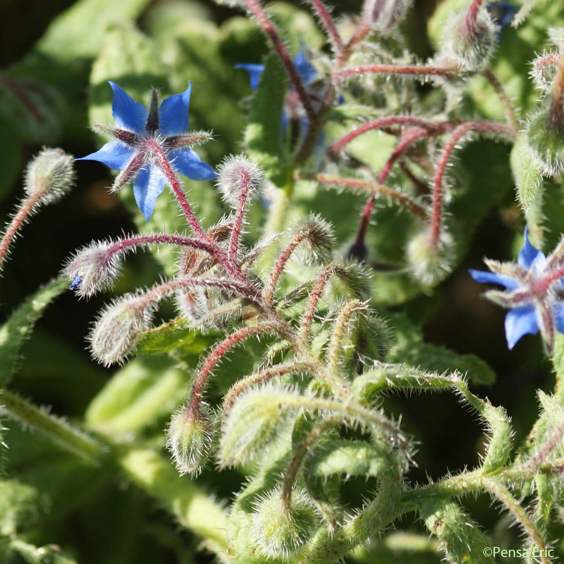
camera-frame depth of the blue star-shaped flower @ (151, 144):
203 mm
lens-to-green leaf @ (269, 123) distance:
232 mm
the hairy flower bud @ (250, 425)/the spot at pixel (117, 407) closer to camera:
the hairy flower bud @ (250, 425)
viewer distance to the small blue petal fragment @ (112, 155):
205 mm
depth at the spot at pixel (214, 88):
287 mm
